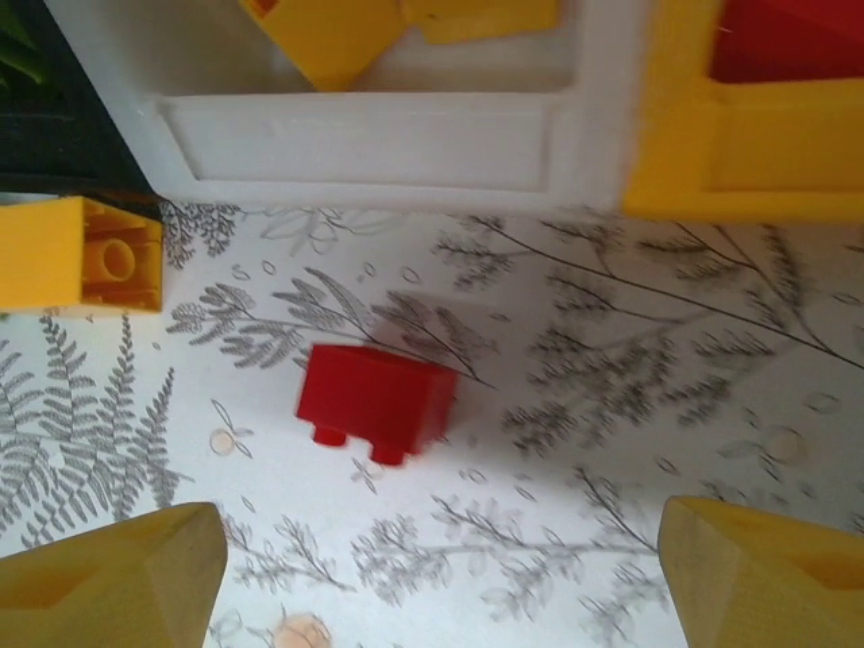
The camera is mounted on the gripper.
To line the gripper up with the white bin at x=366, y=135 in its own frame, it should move 0.017 m left and 0.060 m up.
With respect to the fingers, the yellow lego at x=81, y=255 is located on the left.
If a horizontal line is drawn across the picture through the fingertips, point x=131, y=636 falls below it.
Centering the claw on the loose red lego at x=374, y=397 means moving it 0.015 m left and 0.004 m up.
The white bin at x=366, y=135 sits 0.084 m from the gripper's fingertips.
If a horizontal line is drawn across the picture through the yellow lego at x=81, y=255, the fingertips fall below it.
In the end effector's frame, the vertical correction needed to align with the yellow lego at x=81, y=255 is 0.026 m up.
